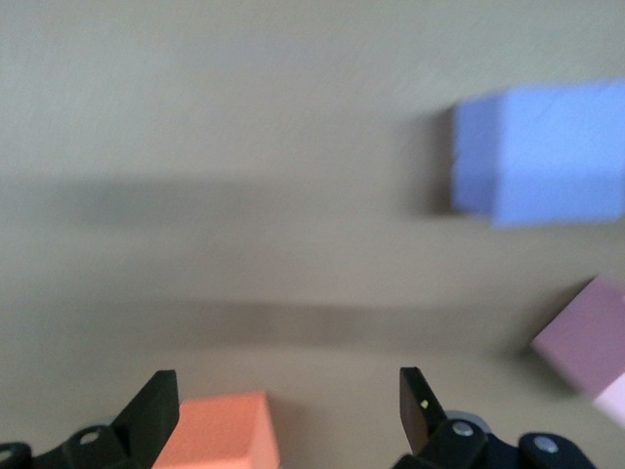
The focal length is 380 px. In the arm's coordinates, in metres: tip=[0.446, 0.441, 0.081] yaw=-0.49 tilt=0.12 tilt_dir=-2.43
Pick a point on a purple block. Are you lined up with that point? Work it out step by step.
Purple block: pixel (582, 342)
Spot straight below the gripper: (302, 298)
Error right in the image: about 0.163 m
Error up in the image: about -0.015 m
Image right, in the arm's axes = (cos(yaw), sin(yaw)) = (cos(-0.49), sin(-0.49)) = (0.882, -0.471)
Image up, in the arm's axes = (-sin(yaw), cos(yaw)) = (0.471, 0.882)
Move = error right * image right + error up * image up = 0.163 * (0.882, -0.471) + (-0.015) * (0.471, 0.882) = (0.137, -0.090) m
Goal = tip + move = (0.446, 0.441) + (0.137, -0.090) = (0.583, 0.351) m
Length of the move = sqrt(0.137^2 + (-0.090)^2) = 0.164 m
Lined up (within 0.02 m)? 0.164 >= 0.02, so no
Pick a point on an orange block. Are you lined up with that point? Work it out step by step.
Orange block: pixel (225, 432)
Spot straight below the gripper: (302, 298)
Error right in the image: about -0.046 m
Error up in the image: about -0.072 m
Image right, in the arm's axes = (cos(yaw), sin(yaw)) = (cos(-0.49), sin(-0.49)) = (0.882, -0.471)
Image up, in the arm's axes = (-sin(yaw), cos(yaw)) = (0.471, 0.882)
Move = error right * image right + error up * image up = -0.046 * (0.882, -0.471) + (-0.072) * (0.471, 0.882) = (-0.074, -0.042) m
Goal = tip + move = (0.446, 0.441) + (-0.074, -0.042) = (0.372, 0.399) m
Length of the move = sqrt((-0.074)^2 + (-0.042)^2) = 0.085 m
Lined up (within 0.02 m)? 0.085 >= 0.02, so no
